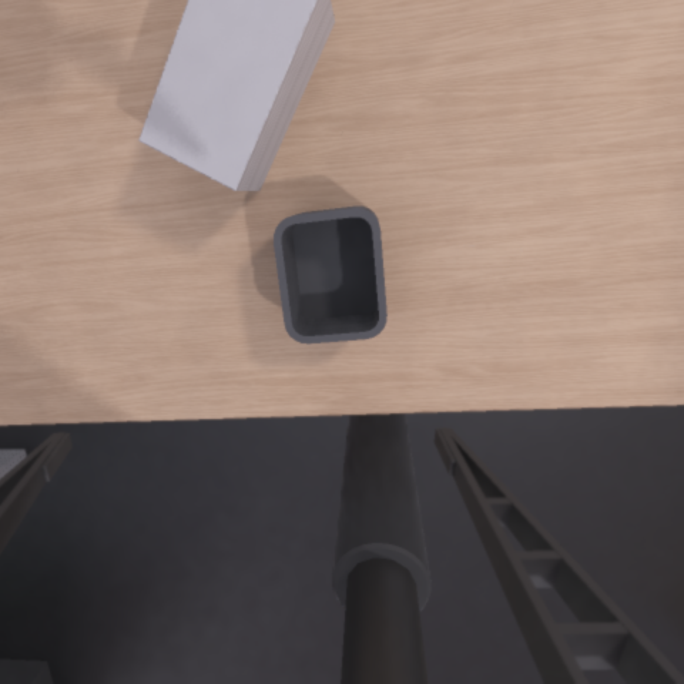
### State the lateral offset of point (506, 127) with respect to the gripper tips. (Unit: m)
0.166 m to the right

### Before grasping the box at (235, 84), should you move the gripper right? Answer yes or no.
No

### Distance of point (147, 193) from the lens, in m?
~0.412 m

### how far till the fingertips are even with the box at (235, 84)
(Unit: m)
~0.228 m

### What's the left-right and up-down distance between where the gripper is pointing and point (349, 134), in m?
0.056 m to the right, then 0.070 m up

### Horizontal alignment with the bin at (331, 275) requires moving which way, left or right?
Right

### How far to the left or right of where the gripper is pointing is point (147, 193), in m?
0.104 m to the left

